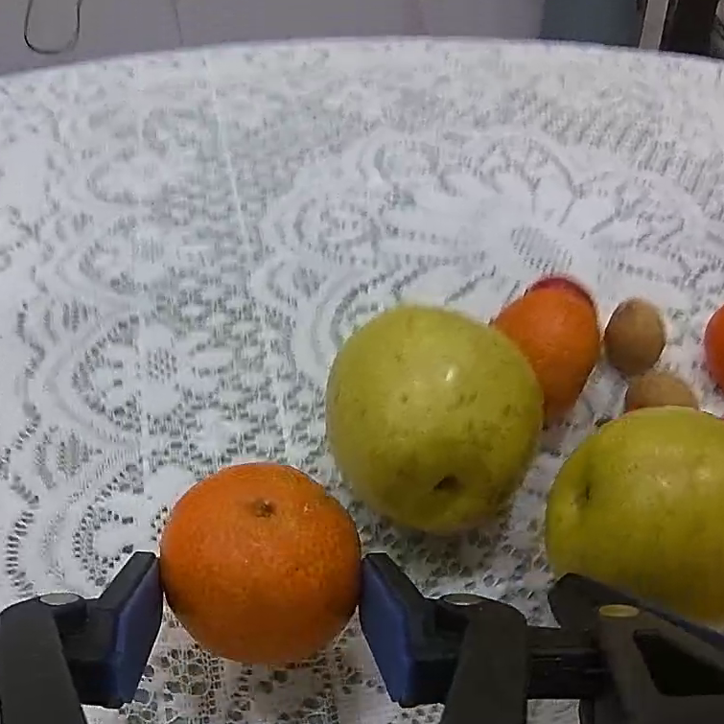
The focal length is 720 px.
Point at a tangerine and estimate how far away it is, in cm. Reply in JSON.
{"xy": [261, 563], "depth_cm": 13.3}
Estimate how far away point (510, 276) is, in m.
0.295
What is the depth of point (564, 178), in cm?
35.4
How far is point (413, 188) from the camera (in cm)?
34.5
